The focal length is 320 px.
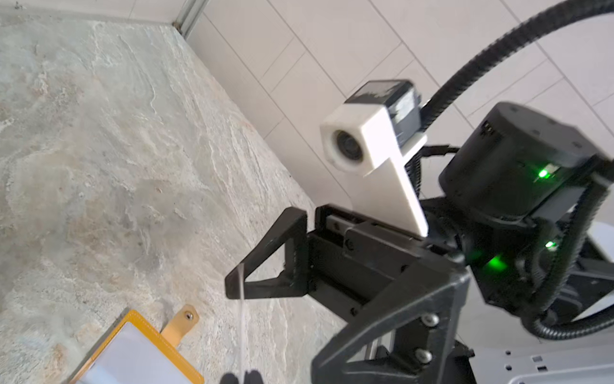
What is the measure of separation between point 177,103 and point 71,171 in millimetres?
256

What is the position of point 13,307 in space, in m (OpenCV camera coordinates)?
(-0.247, 0.091, 0.223)

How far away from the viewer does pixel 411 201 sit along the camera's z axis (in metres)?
0.199

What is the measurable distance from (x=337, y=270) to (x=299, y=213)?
4.7 cm

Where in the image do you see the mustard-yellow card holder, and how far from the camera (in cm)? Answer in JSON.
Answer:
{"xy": [189, 379], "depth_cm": 30.3}

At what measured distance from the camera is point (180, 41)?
679 mm

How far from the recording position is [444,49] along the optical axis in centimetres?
63.9

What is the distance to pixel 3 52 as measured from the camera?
1.096 feet

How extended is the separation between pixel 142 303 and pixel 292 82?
55.6 cm

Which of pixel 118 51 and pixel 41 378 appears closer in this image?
pixel 41 378

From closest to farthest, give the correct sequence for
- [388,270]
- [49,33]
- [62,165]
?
[388,270], [62,165], [49,33]

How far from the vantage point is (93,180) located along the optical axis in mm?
341

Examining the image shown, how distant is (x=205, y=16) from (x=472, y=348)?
2.571 ft

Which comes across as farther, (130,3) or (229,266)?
(130,3)

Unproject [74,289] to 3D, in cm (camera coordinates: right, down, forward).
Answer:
(-22.3, 8.7, 26.6)

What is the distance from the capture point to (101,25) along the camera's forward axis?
1.653 ft

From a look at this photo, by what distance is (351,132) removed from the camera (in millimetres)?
176

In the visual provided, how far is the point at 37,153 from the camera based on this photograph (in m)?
0.304
